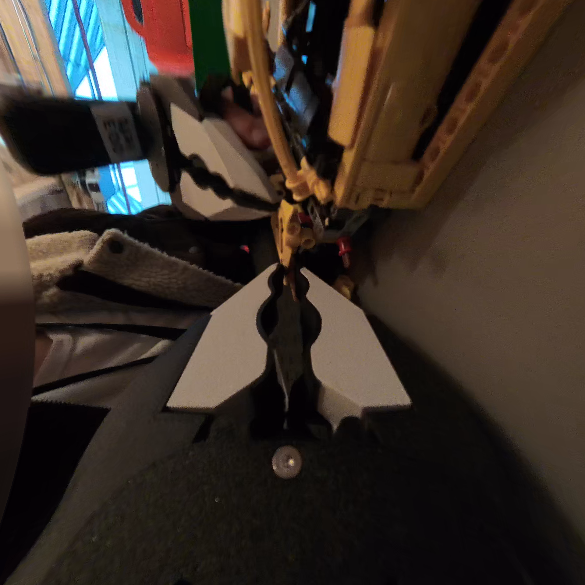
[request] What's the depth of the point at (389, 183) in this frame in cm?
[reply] 8.0
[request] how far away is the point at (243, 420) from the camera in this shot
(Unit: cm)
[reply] 7.0
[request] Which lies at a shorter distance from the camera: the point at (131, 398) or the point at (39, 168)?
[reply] point at (131, 398)
